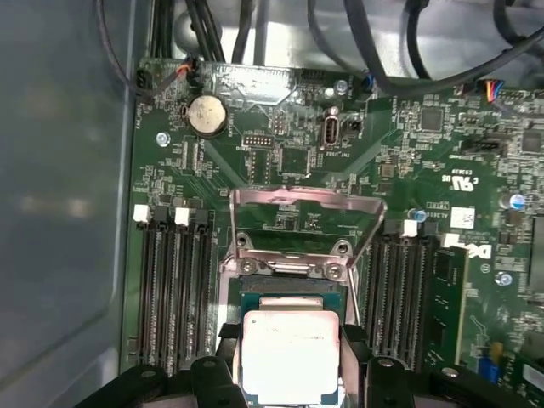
### How far back from the lens is the cpu at x=291, y=352? I need it in millimeters. Number only.
145

### Report the depth value at the surface at x=261, y=76. I need it in millimeters. Number only.
184

### Figure out whether the surface at x=59, y=374 or the surface at x=184, y=24 is nearer the camera.
surface at x=59, y=374

